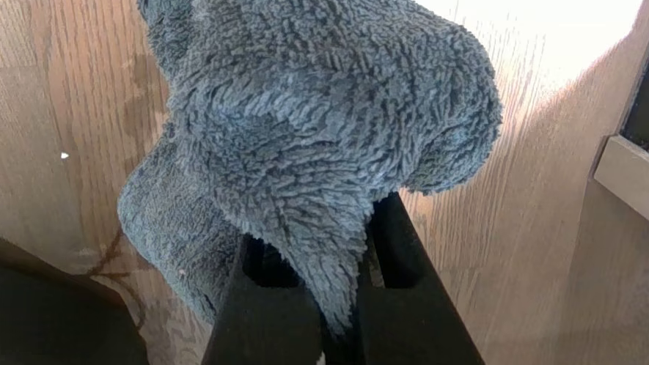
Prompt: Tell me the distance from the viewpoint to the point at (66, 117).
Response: 0.432 m

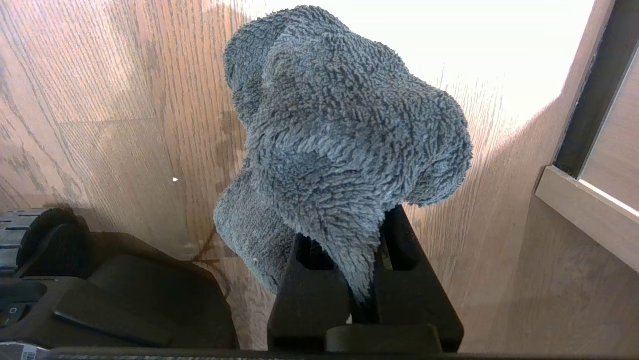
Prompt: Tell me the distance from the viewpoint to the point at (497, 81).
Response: 0.467 m

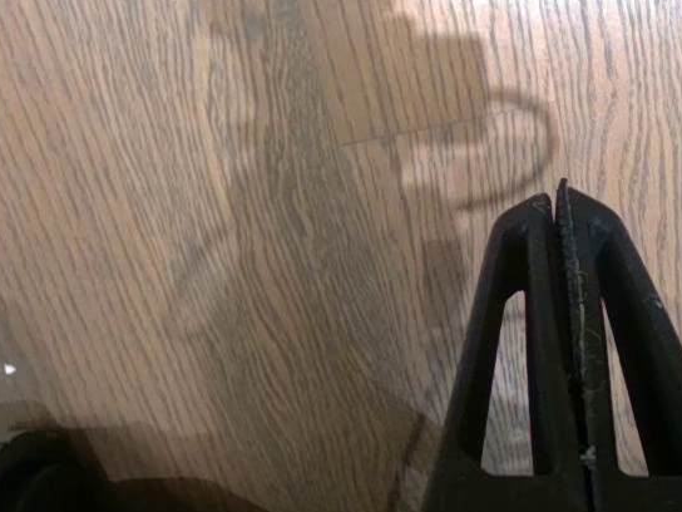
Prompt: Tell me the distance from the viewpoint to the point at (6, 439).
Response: 0.512 m

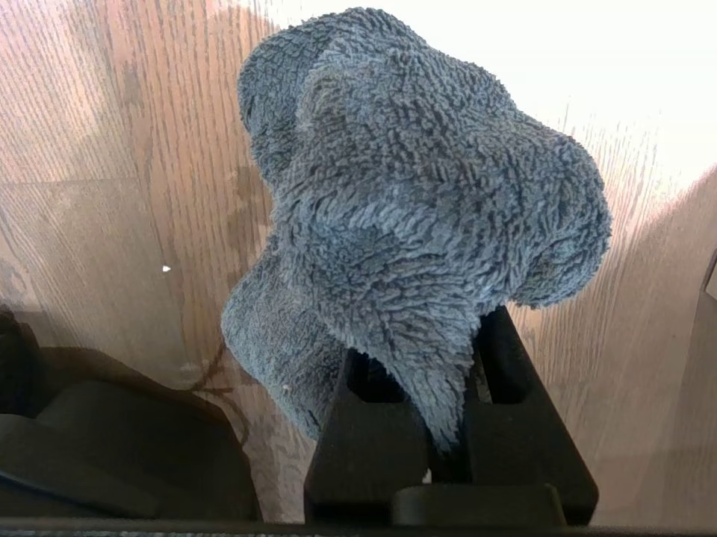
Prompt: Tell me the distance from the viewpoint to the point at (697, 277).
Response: 0.534 m

